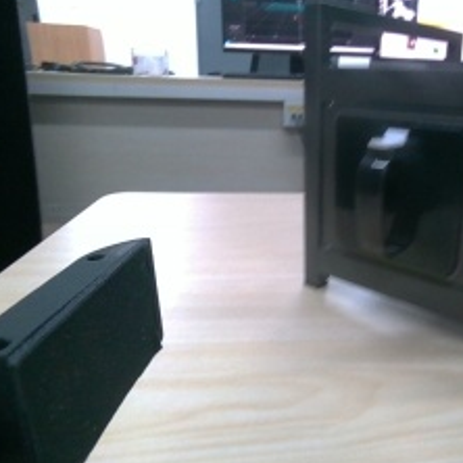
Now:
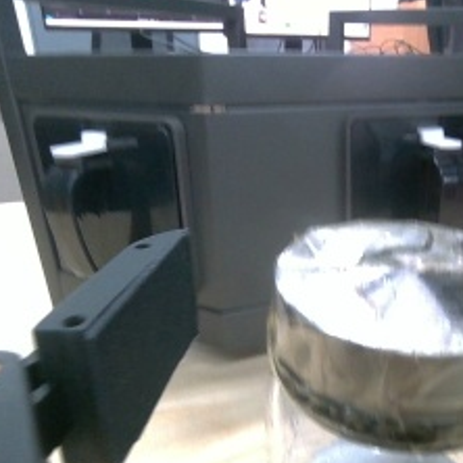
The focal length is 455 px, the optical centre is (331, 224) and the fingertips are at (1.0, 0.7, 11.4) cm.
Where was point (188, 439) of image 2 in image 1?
[452, 395]
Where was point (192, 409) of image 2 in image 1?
[449, 373]
